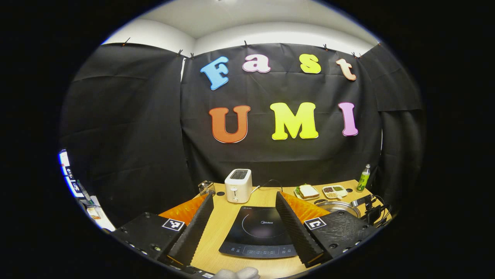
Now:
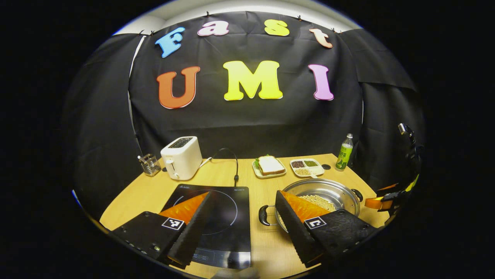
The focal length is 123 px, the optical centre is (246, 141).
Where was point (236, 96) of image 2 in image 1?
[282, 136]
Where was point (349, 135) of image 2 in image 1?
[367, 165]
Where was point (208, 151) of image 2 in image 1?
[257, 180]
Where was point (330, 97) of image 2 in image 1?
[355, 132]
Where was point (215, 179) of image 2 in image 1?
[266, 202]
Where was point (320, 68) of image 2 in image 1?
[348, 105]
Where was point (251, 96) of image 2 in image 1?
[294, 136]
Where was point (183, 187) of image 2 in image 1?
[246, 208]
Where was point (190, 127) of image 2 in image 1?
[241, 160]
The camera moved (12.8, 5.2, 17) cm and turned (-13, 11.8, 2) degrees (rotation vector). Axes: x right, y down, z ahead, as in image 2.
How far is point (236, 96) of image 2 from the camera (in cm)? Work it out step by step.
Match in image 1: (282, 136)
Lens distortion: too large to triangulate
Depth: about 65.3 cm
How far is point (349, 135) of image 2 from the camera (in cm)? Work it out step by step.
Match in image 1: (367, 165)
Lens distortion: too large to triangulate
Depth: about 40.9 cm
